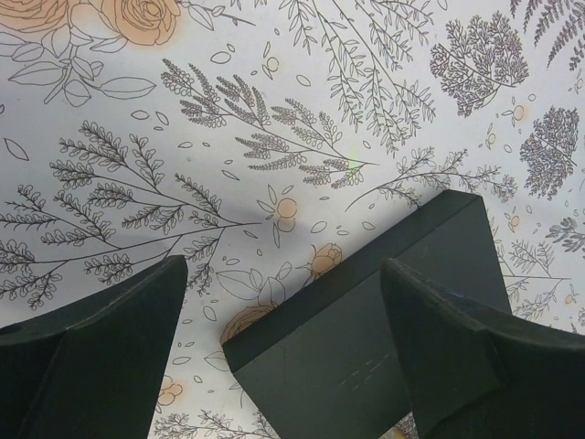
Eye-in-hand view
**Question:** What depth would a depth sensor at the camera report for point (492,176)?
(A) 16.2 in
(B) 2.7 in
(C) 4.9 in
(D) 8.9 in
**Answer:** (D)

**Question:** Of the two, point (416,401) and point (59,167), which is closest to the camera?
(A) point (416,401)
(B) point (59,167)
**Answer:** (A)

**Question:** At what distance from the camera does point (299,65) appear?
(A) 6.5 in
(B) 2.8 in
(C) 4.3 in
**Answer:** (A)

**Question:** What's the depth to point (540,219)?
(A) 4.7 in
(B) 10.0 in
**Answer:** (B)

